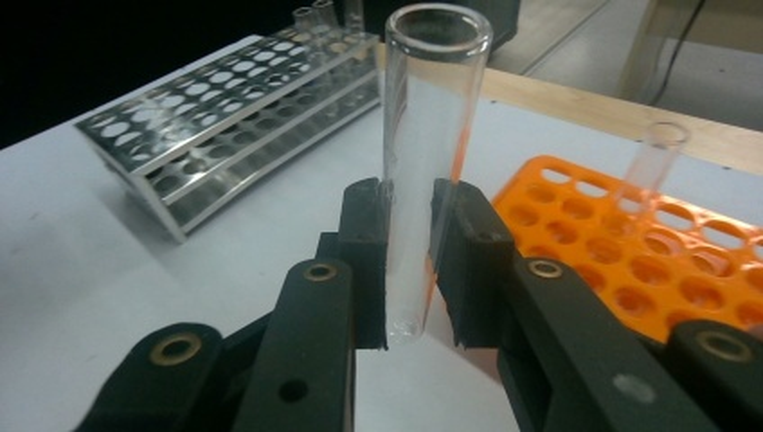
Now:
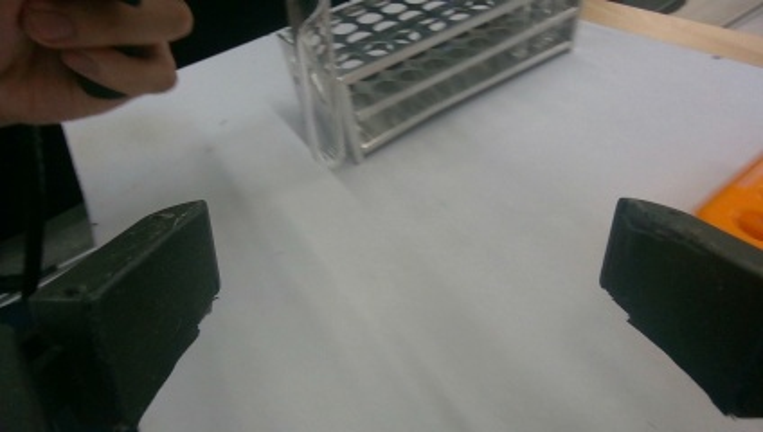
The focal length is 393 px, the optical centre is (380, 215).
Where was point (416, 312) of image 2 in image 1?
hidden
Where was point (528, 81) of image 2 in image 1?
[344, 138]
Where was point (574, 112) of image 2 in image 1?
[382, 164]
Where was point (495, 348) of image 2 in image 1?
hidden
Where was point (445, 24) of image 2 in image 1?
[241, 103]
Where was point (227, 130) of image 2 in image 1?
[40, 225]
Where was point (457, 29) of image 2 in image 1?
[255, 107]
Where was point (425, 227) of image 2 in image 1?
[242, 300]
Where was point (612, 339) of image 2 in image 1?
[400, 378]
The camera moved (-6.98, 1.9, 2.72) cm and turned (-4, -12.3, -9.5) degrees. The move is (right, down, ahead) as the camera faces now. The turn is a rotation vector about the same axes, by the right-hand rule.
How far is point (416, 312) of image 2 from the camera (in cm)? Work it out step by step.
Same point in image 1: hidden, so can't triangulate
Depth: about 21.3 cm
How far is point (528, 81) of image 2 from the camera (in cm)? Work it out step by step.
Same point in image 1: (344, 138)
Lens distortion: small
With the camera's turn undone = (344, 138) rotated by (4, 12.3, 9.5) degrees = (444, 111)
Parallax in x = 444 - 528 = -84 px
Pixels from centre = 444 - 380 = 64 px
Depth = (focal length * move right - pixels from centre * move ahead) / parallax = (393 * (-6.98) - 64 * 2.72) / (-84) = (-2743.14 - 174.08) / (-84) = -2917.22 / (-84) = 34.7 cm
